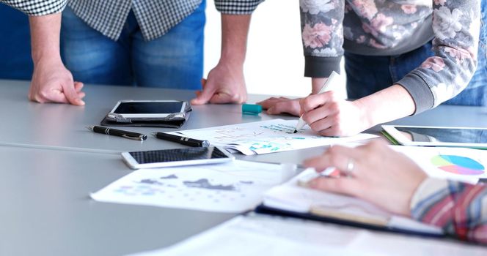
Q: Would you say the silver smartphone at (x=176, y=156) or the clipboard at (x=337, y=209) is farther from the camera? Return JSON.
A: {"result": "silver smartphone"}
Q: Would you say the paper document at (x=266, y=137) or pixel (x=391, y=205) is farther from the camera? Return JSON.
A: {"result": "paper document at (x=266, y=137)"}
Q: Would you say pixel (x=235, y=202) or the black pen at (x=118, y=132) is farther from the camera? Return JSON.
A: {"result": "black pen at (x=118, y=132)"}
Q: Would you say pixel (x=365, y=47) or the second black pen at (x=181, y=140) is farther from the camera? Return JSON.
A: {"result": "pixel (x=365, y=47)"}
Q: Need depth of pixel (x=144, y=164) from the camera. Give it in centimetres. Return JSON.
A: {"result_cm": 127.7}
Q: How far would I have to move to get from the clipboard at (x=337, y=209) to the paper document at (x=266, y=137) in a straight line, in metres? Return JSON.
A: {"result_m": 0.390}
